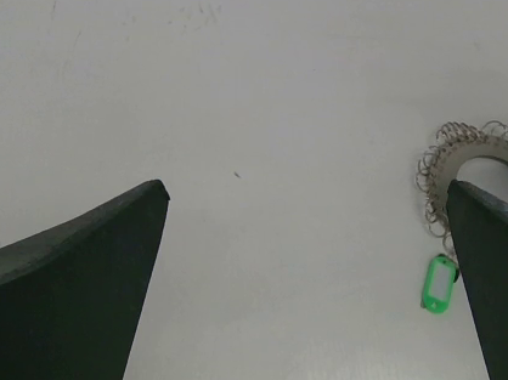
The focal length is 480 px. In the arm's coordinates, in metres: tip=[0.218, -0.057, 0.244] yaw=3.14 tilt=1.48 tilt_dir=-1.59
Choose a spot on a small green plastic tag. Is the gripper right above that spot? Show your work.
Small green plastic tag: pixel (441, 276)
Where the gripper would land: (250, 340)
Error right in the picture ≈ 0.156 m
Error up in the picture ≈ 0.055 m
Picture right, in the arm's axes = (cos(yaw), sin(yaw)) = (cos(3.14), sin(3.14)) = (-1.000, 0.002)
Picture up, in the arm's axes = (-sin(yaw), cos(yaw)) = (-0.002, -1.000)
Move = error right × picture right + error up × picture up = 0.156 × (-1.000, 0.002) + 0.055 × (-0.002, -1.000) = (-0.156, -0.055) m
Goal = tip + move = (0.218, -0.057) + (-0.156, -0.055) = (0.062, -0.112) m
Distance to move = √((-0.156)² + (-0.055)²) = 0.165 m
Lined up (within 0.02 m)? 0.165 ≥ 0.02, so no
